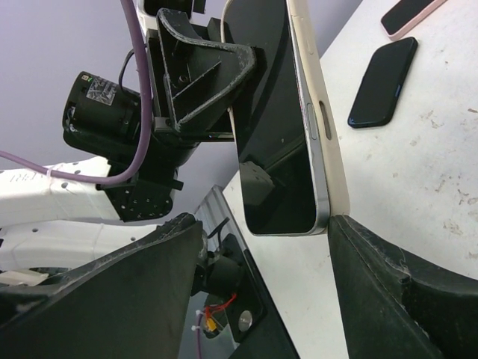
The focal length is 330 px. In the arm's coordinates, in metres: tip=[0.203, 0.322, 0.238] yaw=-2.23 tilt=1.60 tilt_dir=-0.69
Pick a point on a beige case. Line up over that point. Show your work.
Beige case: at (310, 52)
Spot straight below the gripper: (291, 233)
Offset right in the picture ≈ 0.052 m
Offset up in the picture ≈ 0.058 m
Picture right, in the arm's axes = (cos(yaw), sin(yaw)) = (cos(-2.23), sin(-2.23)) = (-0.612, -0.790)
Picture up, in the arm's axes = (-sin(yaw), cos(yaw)) = (0.790, -0.612)
Move = offset right × picture right + offset up × picture up = 0.052 × (-0.612, -0.790) + 0.058 × (0.790, -0.612) = (0.014, -0.077) m
Target = tip + move = (0.203, 0.322) + (0.014, -0.077) = (0.217, 0.245) m
Length of the move = √(0.014² + (-0.077)²) = 0.078 m
Lined up already (within 0.02 m)? 0.078 ≥ 0.02, so no
